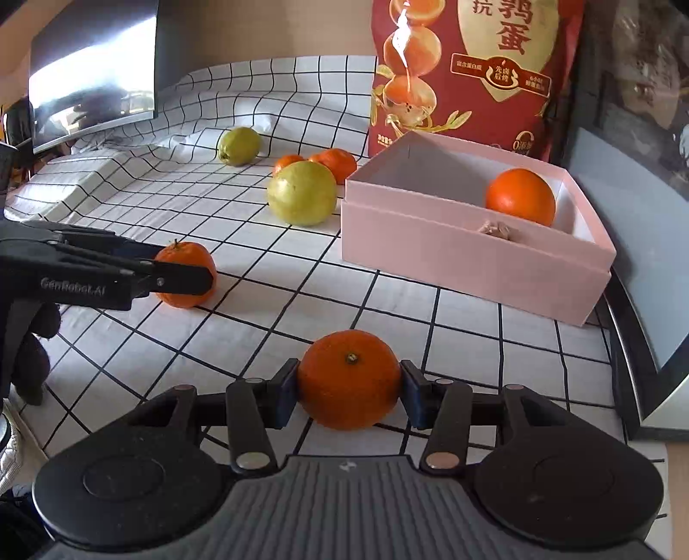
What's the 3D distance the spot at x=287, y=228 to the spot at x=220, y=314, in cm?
They're about 11.7 centimeters apart.
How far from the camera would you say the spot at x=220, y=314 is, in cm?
Close to 20.5 centimeters.
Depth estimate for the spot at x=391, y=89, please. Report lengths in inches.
That's 14.1 inches.
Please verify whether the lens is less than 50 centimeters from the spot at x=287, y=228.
yes
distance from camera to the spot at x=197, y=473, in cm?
4.9 centimeters from the camera.
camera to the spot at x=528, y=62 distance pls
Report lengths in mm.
Around 243 millimeters.
